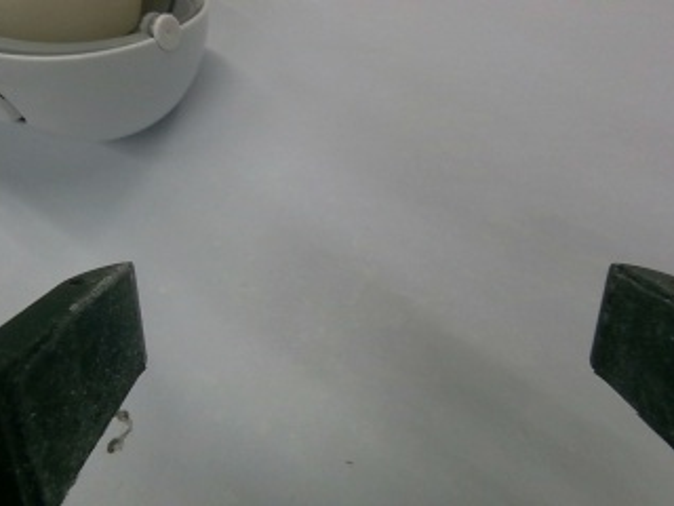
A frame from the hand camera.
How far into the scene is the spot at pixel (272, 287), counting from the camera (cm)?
15.3 centimeters.
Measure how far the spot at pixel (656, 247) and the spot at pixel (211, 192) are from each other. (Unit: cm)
15.0 centimeters.
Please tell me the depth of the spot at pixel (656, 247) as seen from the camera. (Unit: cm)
14.6 centimeters.
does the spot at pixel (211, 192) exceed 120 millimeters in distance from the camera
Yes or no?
Yes.
